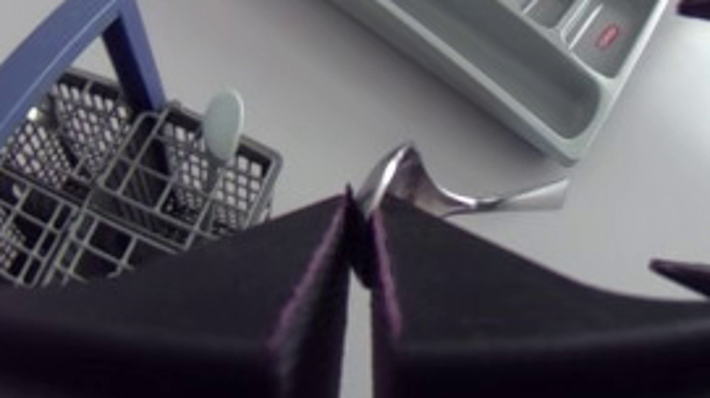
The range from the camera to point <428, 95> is 45.3 cm.
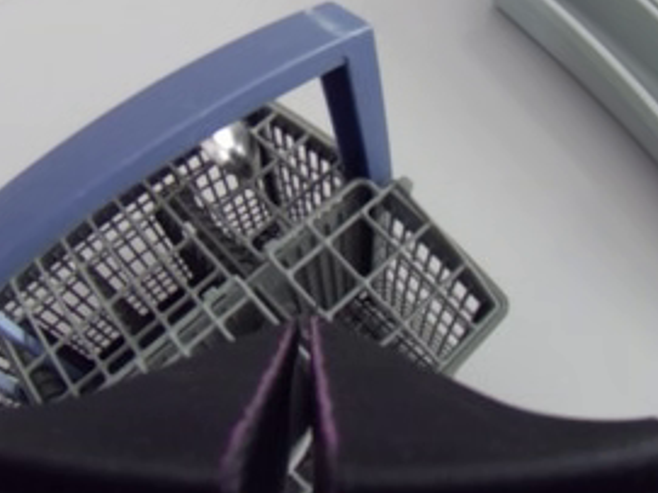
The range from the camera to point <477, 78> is 38.9 cm.
